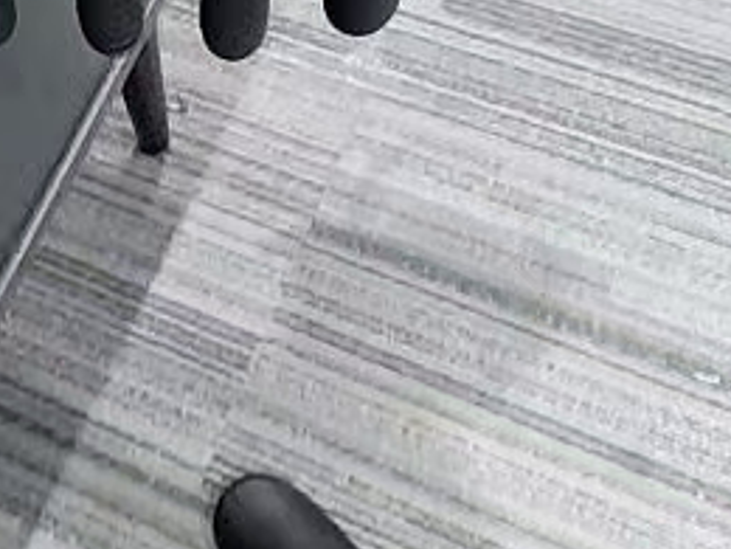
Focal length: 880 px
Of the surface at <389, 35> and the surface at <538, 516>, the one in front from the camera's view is the surface at <538, 516>.
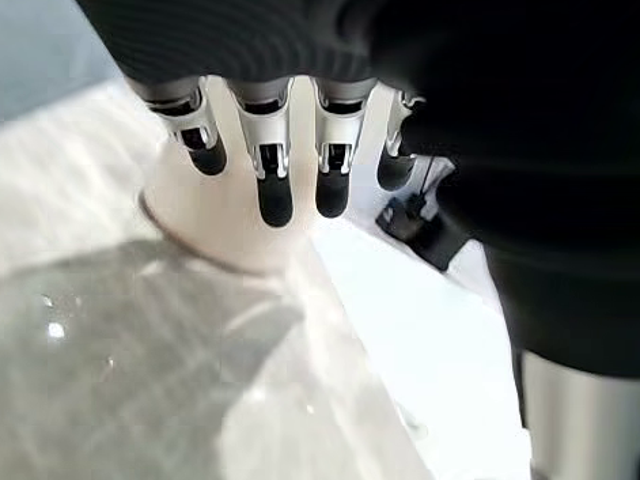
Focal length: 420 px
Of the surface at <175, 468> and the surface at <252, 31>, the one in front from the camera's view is the surface at <252, 31>.
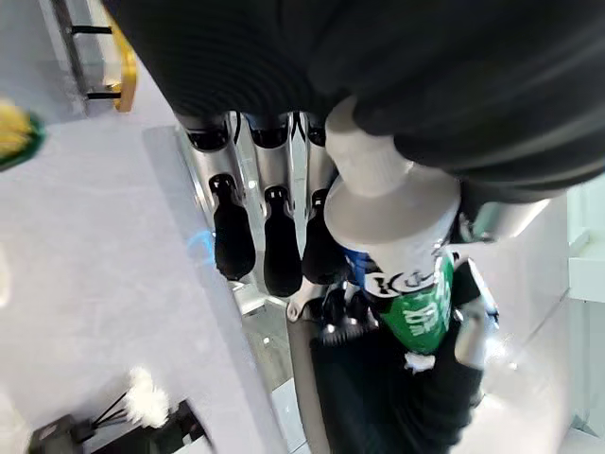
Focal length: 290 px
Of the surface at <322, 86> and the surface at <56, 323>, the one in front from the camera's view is the surface at <322, 86>.
